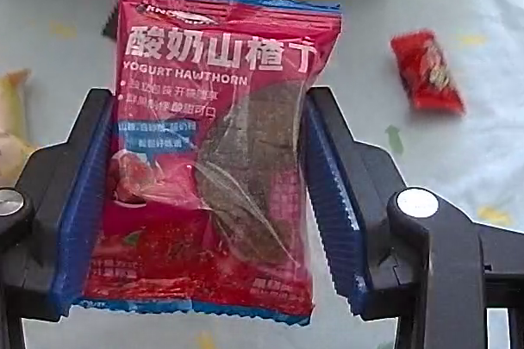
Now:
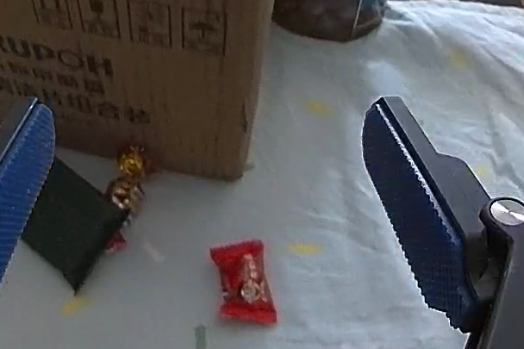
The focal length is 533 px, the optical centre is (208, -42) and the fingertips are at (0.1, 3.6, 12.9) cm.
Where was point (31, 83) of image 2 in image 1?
out of view
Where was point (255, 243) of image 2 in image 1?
[429, 32]
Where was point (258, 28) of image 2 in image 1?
out of view
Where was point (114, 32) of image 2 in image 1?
out of view
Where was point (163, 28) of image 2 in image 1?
out of view
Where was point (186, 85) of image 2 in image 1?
out of view
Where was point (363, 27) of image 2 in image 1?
out of view
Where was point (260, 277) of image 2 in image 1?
[443, 62]
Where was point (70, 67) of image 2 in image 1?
out of view
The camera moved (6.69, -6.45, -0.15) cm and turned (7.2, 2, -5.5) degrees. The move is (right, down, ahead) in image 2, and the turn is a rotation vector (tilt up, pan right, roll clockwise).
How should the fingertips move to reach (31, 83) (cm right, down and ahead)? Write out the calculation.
Same point in image 1: out of view, so can't triangulate
Estimated depth ≈ 24.6 cm
Right of the camera ≈ -8.7 cm
Down from the camera ≈ 6.1 cm
Offset = (right, down, depth) - fingertips = (-8.7, 6.1, 24.6) - (0.1, 3.6, 12.9) = (-8.8, 2.5, 11.7) cm
Would the fingertips close on that exact spot? no
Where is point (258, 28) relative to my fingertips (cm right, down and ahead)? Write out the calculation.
Same point in image 1: out of view, so can't triangulate
Estimated depth ≈ 19.8 cm
Right of the camera = (x - centre x) · depth / focal length = (258 - 208) · 19.8 / 533 = 1.9 cm
Down from the camera = (y - centre y) · depth / focal length = (28 - (-42)) · 19.8 / 533 = 2.6 cm
Offset = (right, down, depth) - fingertips = (1.9, 2.6, 19.8) - (0.1, 3.6, 12.9) = (1.8, -1.0, 6.9) cm
Would the fingertips close on that exact spot? no
